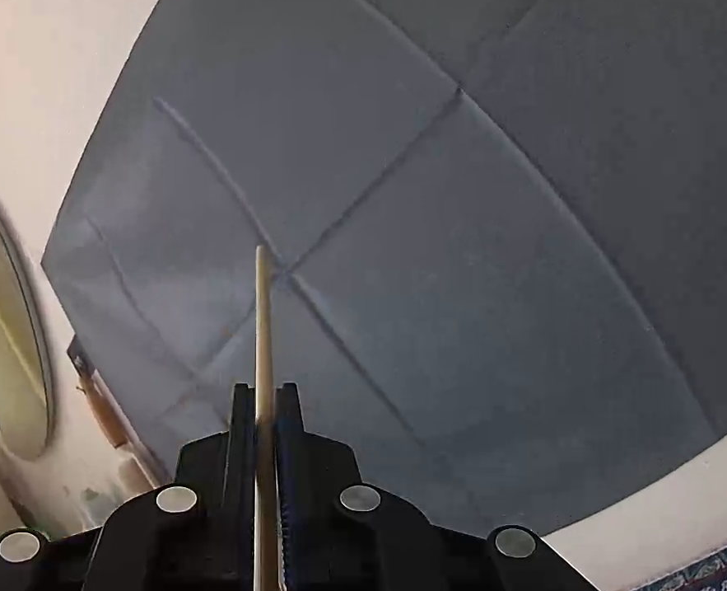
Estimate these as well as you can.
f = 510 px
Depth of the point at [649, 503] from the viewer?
Approximately 31.6 cm.
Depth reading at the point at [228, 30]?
Somewhere near 39.2 cm.
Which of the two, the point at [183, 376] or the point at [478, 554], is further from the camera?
the point at [183, 376]
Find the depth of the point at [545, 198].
It's roughly 31.1 cm from the lens.
